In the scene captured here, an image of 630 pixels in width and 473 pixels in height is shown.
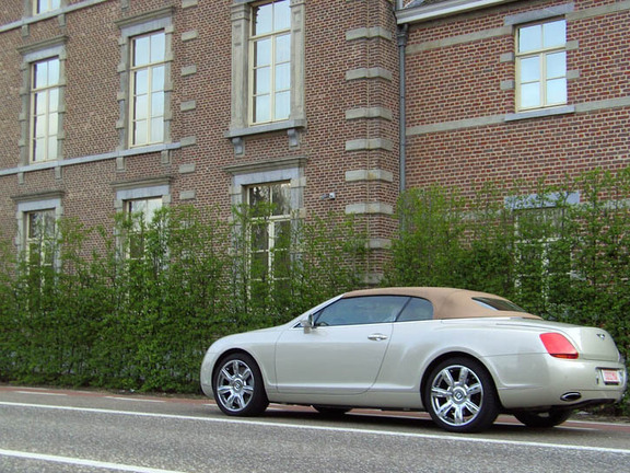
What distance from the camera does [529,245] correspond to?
521 inches

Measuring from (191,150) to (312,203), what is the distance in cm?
349

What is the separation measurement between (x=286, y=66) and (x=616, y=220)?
29.2 feet

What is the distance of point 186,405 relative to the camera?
43.2 feet

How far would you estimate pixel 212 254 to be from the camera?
16.7m

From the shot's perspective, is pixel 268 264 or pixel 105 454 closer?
pixel 105 454

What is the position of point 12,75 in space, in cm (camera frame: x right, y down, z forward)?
(-778, -415, 2464)

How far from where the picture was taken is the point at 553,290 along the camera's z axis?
42.7 ft

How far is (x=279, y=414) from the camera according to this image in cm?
1144

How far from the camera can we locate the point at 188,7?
69.2ft

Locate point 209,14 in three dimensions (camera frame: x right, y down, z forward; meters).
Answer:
(-2.28, -4.77, 20.65)

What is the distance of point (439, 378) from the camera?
9.39 metres

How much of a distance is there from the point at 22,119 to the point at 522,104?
43.1 feet

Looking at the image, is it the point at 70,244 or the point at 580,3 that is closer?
the point at 580,3

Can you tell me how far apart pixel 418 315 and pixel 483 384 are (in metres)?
1.19

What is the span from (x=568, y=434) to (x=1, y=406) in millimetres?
6780

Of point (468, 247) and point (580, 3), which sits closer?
point (468, 247)

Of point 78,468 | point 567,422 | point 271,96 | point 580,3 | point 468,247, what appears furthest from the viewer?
point 271,96

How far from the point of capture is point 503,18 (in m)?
17.5

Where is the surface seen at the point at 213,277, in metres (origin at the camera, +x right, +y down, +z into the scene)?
(-1.75, 0.71, 16.61)

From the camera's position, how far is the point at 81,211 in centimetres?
2261

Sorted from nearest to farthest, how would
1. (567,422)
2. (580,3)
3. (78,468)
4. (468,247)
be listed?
(78,468) < (567,422) < (468,247) < (580,3)

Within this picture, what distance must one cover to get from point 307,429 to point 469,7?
10.8m
